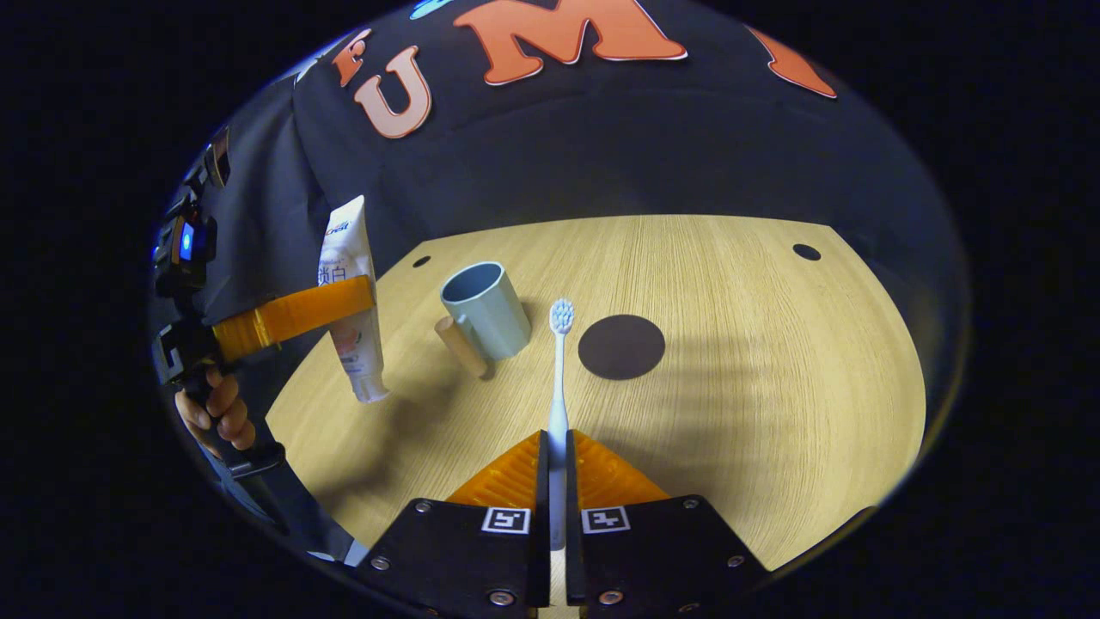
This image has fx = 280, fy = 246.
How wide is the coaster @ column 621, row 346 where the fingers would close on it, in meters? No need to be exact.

0.09

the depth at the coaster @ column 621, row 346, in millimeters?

271

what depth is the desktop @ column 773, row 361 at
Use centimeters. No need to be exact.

20

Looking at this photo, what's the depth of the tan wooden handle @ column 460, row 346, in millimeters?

226

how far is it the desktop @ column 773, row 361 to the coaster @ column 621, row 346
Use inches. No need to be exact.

6

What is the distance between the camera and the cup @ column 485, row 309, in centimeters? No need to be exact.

25

